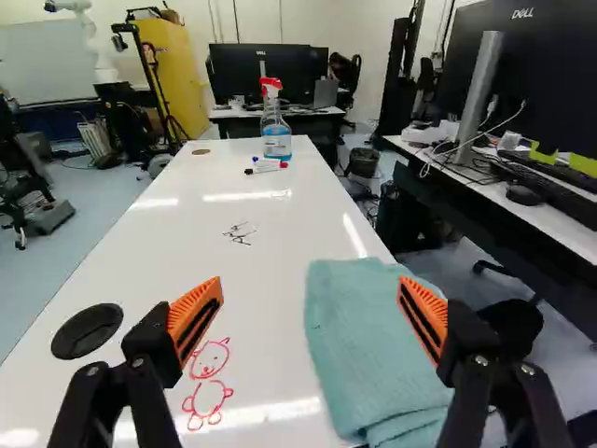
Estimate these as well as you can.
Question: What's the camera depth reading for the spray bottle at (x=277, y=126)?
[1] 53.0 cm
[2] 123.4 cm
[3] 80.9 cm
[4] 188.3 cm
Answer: [3] 80.9 cm

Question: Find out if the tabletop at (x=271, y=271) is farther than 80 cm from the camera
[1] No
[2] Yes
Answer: [1] No

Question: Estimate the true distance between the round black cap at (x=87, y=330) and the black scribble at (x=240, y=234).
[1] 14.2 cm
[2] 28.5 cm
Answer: [2] 28.5 cm

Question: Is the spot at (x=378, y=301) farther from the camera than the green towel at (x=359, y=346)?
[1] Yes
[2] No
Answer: [1] Yes

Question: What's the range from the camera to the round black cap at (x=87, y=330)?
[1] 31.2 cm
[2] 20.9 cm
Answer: [1] 31.2 cm

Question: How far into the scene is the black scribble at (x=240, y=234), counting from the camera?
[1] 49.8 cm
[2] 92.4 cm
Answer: [1] 49.8 cm

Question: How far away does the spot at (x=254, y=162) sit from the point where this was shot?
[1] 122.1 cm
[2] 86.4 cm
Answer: [2] 86.4 cm

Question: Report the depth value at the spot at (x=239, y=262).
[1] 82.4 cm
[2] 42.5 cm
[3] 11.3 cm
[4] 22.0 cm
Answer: [2] 42.5 cm

